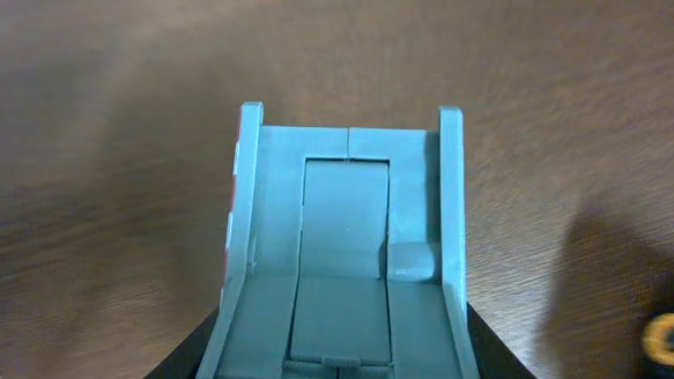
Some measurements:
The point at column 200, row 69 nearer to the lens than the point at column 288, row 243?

Nope.

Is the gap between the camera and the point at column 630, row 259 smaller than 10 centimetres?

Nope.

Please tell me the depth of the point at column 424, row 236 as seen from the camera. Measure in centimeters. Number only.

8.0

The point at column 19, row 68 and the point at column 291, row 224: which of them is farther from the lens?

point at column 19, row 68

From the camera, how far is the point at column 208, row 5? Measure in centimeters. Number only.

19.8

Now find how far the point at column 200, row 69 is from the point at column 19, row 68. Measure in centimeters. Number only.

9.5

